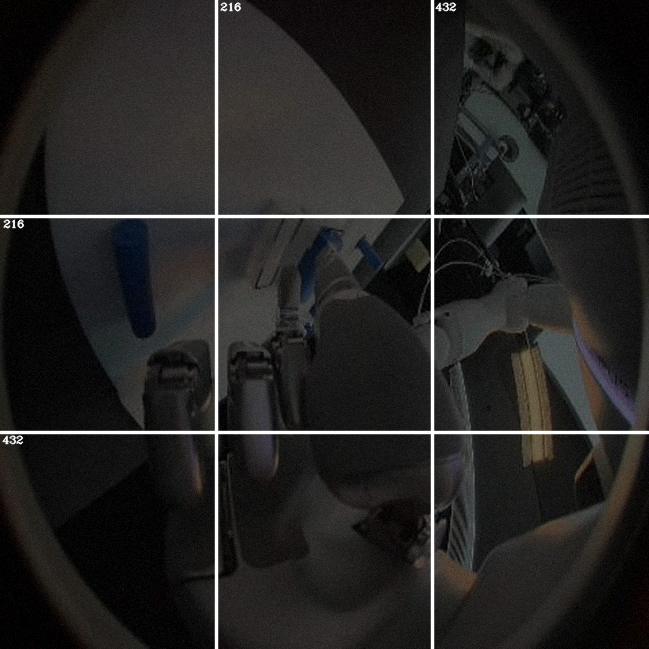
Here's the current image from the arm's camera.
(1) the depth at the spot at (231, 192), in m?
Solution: 0.077 m
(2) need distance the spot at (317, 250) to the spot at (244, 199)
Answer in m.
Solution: 0.067 m
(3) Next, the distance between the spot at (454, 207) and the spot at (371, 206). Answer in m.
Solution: 0.638 m
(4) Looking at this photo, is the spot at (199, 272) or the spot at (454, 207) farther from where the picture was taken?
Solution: the spot at (454, 207)
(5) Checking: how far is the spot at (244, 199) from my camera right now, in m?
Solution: 0.085 m
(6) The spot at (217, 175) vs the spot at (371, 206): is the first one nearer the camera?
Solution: yes
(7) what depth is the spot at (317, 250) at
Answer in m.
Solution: 0.140 m
